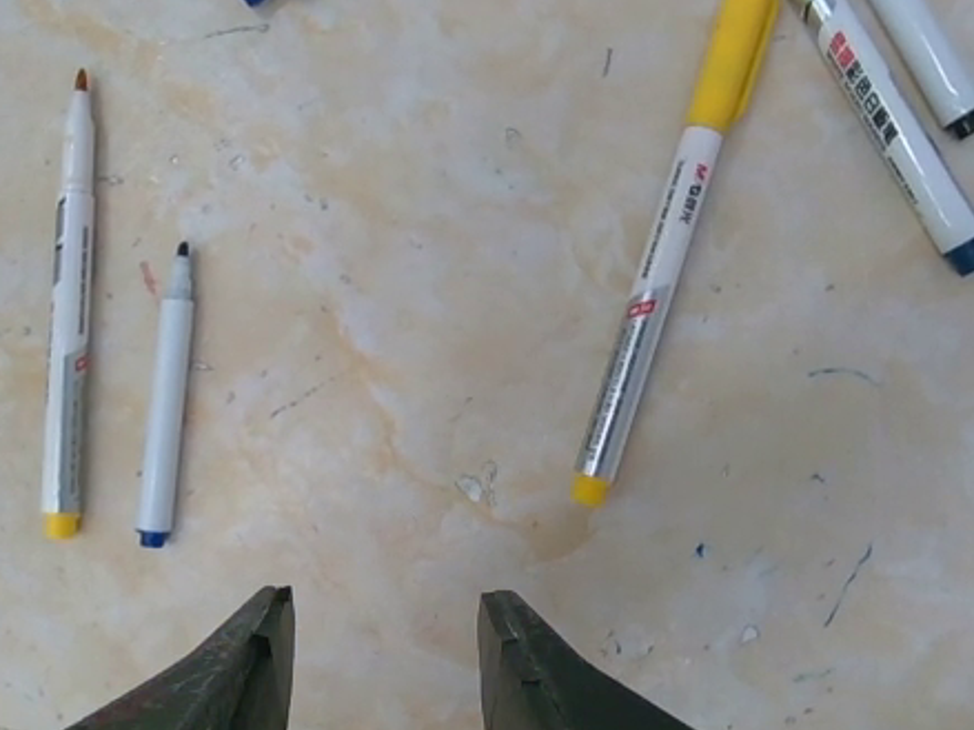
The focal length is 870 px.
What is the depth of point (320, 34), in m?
0.24
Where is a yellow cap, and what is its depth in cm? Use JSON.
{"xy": [748, 9], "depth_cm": 21.5}
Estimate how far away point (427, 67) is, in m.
0.24
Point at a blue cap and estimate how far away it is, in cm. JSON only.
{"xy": [970, 256], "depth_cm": 21.1}
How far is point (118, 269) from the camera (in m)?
0.26
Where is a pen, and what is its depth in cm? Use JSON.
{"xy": [67, 371], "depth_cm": 24.9}
